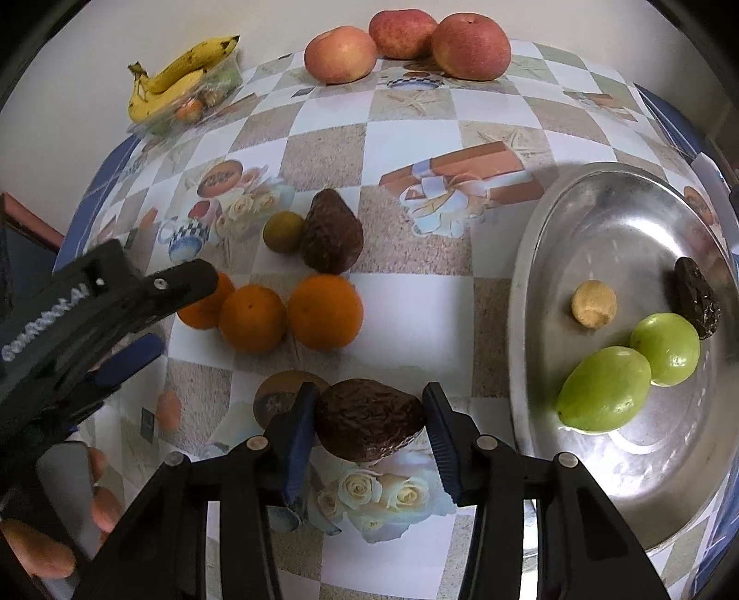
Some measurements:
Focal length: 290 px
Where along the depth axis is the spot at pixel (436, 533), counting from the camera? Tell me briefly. That's 0.108 metres.
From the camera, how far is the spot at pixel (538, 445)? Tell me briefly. Its depth is about 0.092 metres.
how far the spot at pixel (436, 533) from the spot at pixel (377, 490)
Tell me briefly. approx 0.039 metres
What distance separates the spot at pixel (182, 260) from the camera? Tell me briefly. Approximately 0.188 metres.
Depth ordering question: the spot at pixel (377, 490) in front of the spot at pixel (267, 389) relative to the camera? Yes
